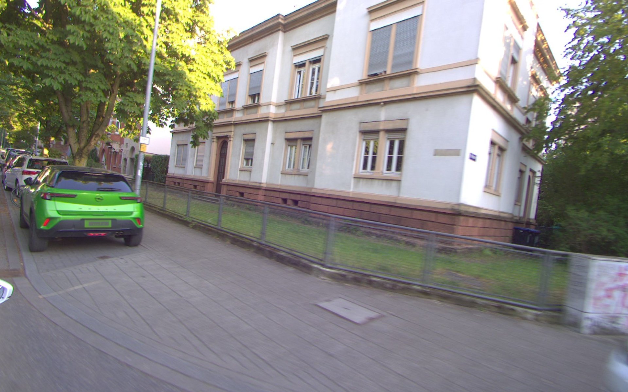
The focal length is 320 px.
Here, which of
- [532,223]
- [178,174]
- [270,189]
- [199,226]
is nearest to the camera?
[199,226]

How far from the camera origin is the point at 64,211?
221 inches

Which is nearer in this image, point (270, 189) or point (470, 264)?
point (470, 264)

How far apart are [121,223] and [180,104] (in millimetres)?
5362

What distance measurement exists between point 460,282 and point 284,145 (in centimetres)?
1202

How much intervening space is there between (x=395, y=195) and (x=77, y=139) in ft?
38.3

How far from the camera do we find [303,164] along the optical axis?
621 inches

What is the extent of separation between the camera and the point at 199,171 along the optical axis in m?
22.2

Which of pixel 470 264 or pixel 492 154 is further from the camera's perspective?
pixel 492 154

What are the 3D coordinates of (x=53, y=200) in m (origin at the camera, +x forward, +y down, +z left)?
(5.53, -0.08, 4.50)

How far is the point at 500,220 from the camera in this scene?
1210 centimetres

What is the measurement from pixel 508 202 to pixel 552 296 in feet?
25.6

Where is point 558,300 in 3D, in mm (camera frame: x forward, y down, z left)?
(5775, 1650, -4346)

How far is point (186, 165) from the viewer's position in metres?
24.3

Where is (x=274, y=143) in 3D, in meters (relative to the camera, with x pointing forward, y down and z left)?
(16.83, -3.06, 2.14)

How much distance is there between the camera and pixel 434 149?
10079 millimetres

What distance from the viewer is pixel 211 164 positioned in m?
20.8

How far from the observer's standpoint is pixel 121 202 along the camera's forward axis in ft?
20.4

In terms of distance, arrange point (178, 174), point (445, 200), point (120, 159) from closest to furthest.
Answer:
point (445, 200)
point (178, 174)
point (120, 159)

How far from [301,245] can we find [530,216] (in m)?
16.4

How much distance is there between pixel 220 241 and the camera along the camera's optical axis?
7855mm

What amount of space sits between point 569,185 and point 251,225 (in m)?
13.4

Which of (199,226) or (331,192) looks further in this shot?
(331,192)
